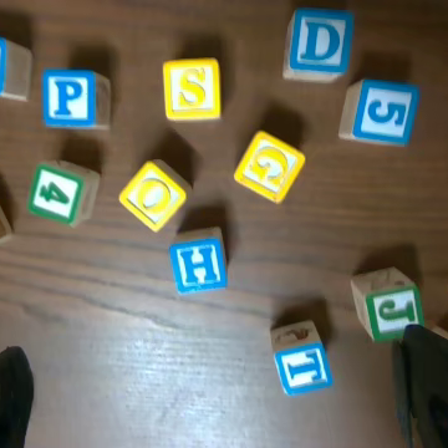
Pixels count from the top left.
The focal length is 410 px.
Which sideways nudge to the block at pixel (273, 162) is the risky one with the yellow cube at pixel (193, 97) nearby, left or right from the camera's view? left
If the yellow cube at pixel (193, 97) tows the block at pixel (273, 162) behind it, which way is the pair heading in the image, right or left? left
